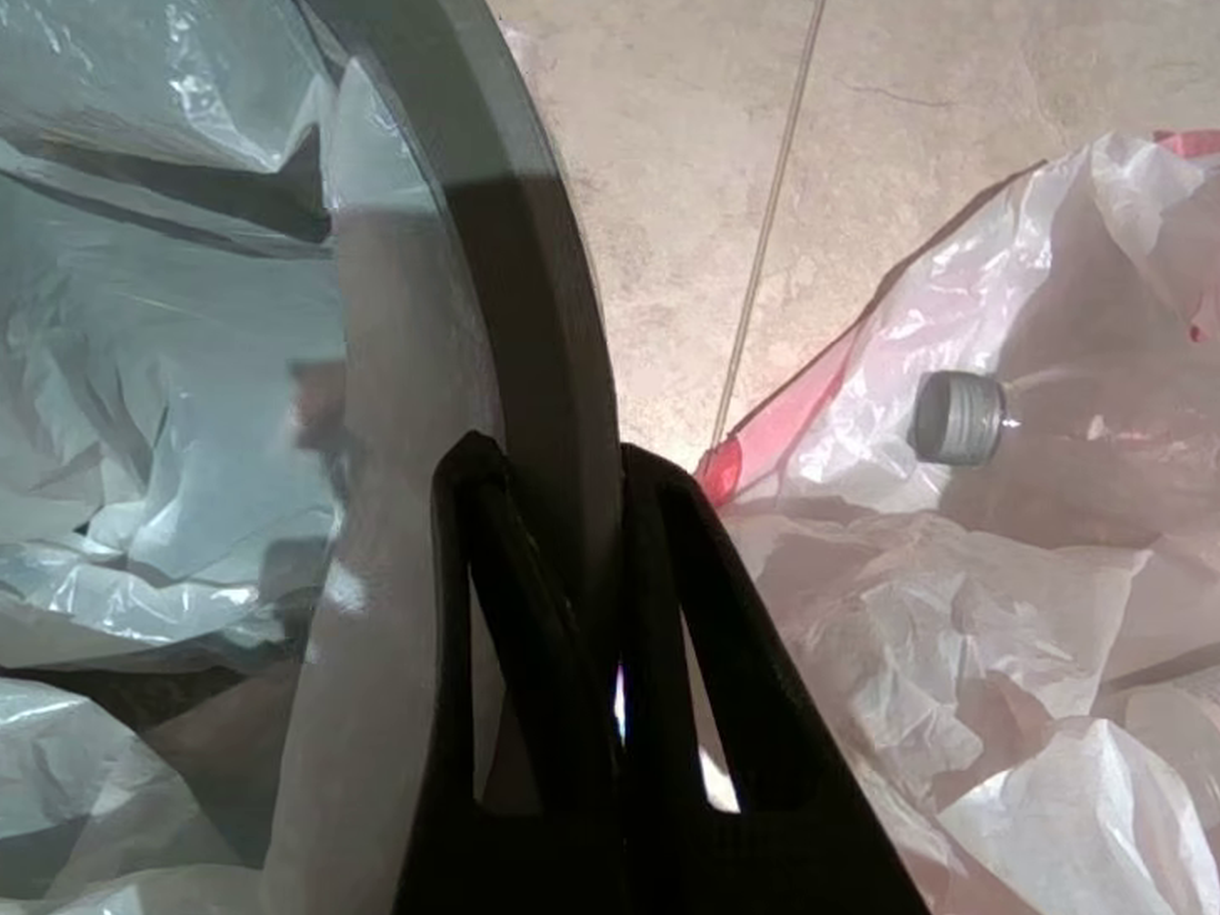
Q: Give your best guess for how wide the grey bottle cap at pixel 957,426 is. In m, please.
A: 0.024
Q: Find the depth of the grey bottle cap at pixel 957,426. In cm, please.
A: 31.9
